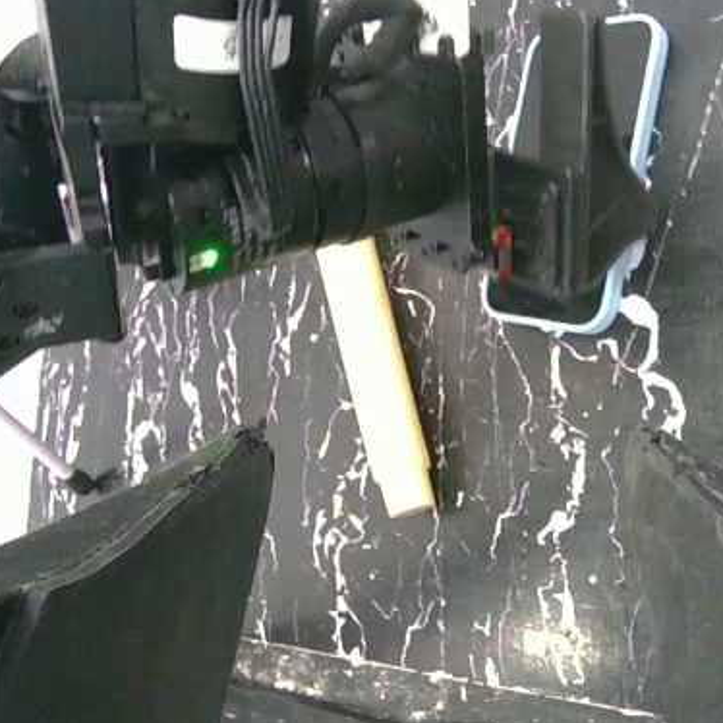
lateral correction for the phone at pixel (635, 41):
right
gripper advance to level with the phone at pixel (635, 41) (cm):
25.9
